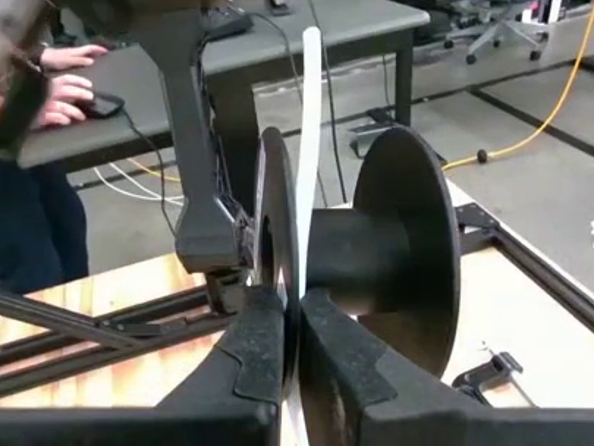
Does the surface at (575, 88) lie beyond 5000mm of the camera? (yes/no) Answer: No
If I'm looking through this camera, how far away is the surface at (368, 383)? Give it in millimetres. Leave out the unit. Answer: 64
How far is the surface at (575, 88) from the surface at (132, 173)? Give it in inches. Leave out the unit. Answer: 102.0
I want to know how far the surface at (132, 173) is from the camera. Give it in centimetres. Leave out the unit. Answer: 258.1
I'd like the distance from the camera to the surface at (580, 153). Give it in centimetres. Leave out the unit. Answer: 234.8
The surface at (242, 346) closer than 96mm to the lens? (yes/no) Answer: Yes
